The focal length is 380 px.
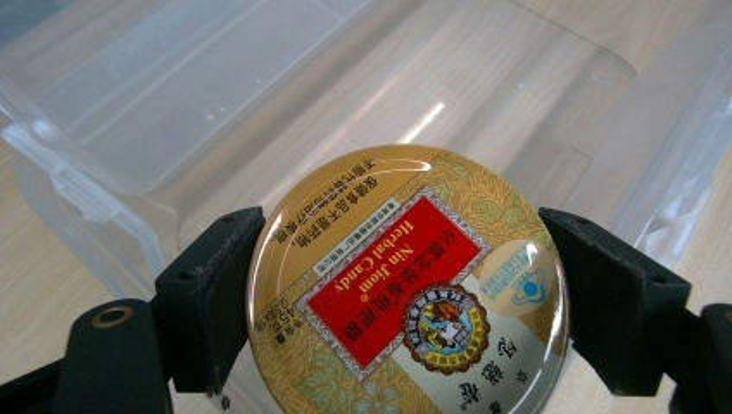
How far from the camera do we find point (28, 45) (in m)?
0.28

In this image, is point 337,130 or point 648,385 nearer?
point 648,385

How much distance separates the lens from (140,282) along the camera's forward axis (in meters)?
0.21

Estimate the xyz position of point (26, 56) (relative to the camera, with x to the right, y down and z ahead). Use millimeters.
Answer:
(-251, -112, 276)

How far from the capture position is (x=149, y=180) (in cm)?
23.7

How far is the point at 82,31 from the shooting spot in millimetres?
285

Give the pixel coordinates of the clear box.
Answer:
(536,104)

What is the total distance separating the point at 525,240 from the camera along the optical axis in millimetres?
80

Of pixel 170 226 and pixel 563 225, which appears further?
pixel 170 226

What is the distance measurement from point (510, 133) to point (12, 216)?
319mm

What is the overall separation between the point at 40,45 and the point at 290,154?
21.8cm

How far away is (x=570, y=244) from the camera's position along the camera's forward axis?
3.30 inches

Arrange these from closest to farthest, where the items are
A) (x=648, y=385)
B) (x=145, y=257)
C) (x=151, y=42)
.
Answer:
(x=648, y=385) → (x=145, y=257) → (x=151, y=42)

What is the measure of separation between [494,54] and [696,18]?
16.9 centimetres

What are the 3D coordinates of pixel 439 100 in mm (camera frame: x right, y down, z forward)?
(51, -74, 261)

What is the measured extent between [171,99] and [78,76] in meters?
0.07

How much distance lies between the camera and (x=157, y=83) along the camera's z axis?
26.6 cm

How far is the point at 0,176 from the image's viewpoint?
239 millimetres

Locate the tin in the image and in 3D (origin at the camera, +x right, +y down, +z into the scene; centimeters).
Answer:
(406, 285), at (0.8, 1.6, 7.7)
